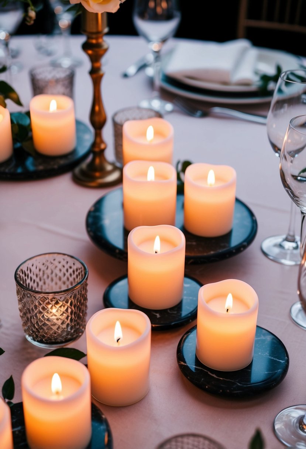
### The length of the black marble coaster at (195, 244) is what?
Around 7.7 inches

### What is the longest dimension of the brass candlestick holder at (97, 114)?
Around 9.0 inches

### distance from the textured glass votive holder at (52, 298) to the white dinner plate at (233, 91)?
Around 22.8 inches

### Grasp planning: width of the textured glass votive holder at (52, 298)?
Around 2.7 inches

### If you stretched a string from the brass candlestick holder at (97, 114) straight to the cream colored candle at (118, 355), how long would it be?
Around 17.1 inches

